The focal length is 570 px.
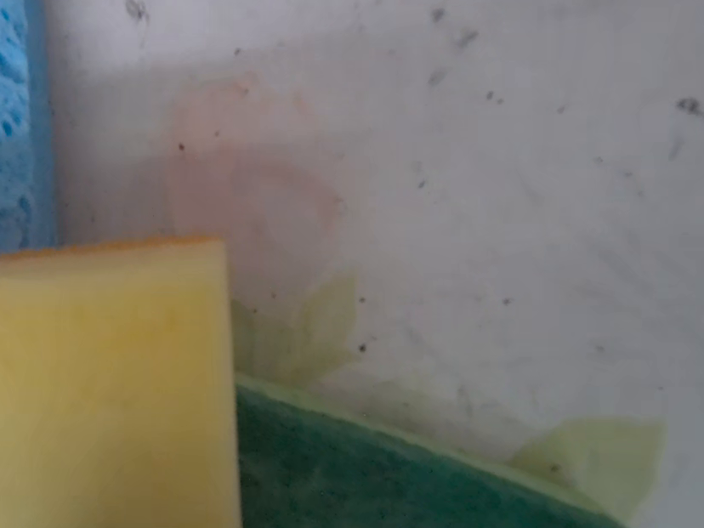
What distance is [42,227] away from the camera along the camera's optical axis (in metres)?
0.093

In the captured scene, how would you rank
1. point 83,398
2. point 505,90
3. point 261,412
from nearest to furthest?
point 83,398 → point 261,412 → point 505,90

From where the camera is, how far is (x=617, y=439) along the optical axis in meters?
0.133

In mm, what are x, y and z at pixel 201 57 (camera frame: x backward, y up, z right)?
(-114, 38, -30)

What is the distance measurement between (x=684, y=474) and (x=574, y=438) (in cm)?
2.1

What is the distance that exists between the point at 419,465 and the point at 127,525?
55mm

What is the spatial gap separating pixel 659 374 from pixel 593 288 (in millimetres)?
20

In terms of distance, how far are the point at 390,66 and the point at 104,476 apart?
0.290 feet

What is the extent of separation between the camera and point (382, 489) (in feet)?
0.352

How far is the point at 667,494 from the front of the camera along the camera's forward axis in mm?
136

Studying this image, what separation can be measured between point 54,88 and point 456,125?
80 mm

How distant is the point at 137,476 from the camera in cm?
7.0

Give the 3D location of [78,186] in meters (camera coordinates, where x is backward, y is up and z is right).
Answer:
(-0.111, 0.016, -0.057)

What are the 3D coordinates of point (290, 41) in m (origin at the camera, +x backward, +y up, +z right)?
(-0.117, 0.040, -0.013)

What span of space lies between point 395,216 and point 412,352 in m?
0.026

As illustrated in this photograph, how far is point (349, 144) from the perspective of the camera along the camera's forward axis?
0.120 m

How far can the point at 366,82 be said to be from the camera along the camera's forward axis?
0.393 ft

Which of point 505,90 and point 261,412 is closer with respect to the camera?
point 261,412

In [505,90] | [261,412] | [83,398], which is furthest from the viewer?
[505,90]

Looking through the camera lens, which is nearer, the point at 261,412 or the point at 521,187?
the point at 261,412

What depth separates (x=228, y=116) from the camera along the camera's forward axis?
0.116 metres

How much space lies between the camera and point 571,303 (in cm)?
13.0

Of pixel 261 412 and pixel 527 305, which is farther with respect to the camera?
pixel 527 305
